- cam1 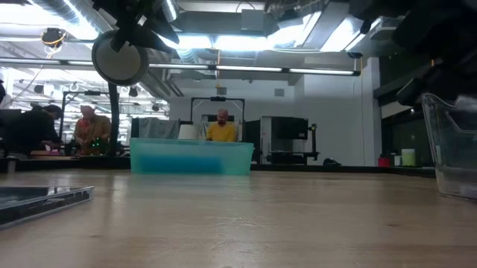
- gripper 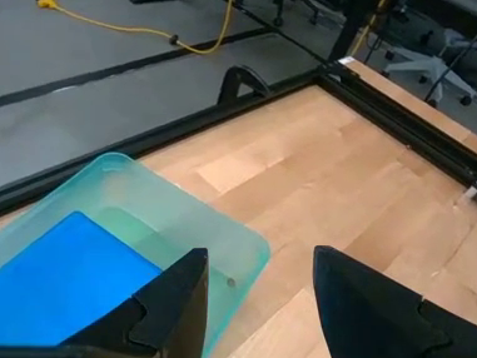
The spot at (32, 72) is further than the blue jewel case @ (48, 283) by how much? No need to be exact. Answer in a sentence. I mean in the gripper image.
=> The distance from the camera to the spot at (32, 72) exceeds that to the blue jewel case @ (48, 283) by 173 centimeters.
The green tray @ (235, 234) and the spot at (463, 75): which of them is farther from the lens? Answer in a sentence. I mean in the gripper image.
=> Of the green tray @ (235, 234) and the spot at (463, 75), the one farther from the camera is the spot at (463, 75).
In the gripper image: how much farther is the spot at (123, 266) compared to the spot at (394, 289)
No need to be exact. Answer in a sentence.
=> The depth of the spot at (123, 266) exceeds that of the spot at (394, 289) by 27 centimeters.
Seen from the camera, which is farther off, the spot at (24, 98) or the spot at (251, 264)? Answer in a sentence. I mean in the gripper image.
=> Between the spot at (24, 98) and the spot at (251, 264), the more distant from the lens is the spot at (24, 98).
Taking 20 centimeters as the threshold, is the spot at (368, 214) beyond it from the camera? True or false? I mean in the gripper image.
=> True.
